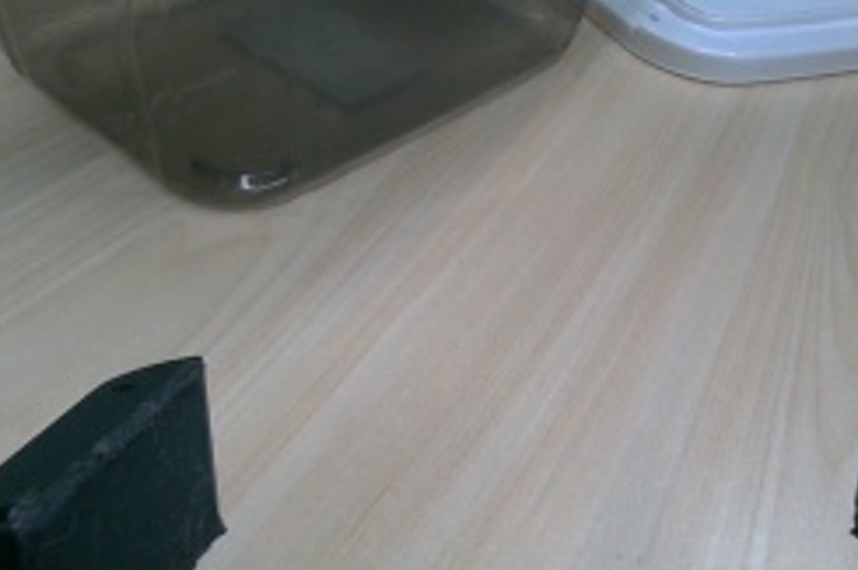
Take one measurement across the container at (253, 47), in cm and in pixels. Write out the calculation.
Physical span ≈ 18.4 cm
Edge pixels: (15, 62), (541, 62)
Span in pixels = 541 − 15 = 526 px
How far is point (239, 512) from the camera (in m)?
0.16
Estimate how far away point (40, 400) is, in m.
0.17
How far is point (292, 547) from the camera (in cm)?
15.9
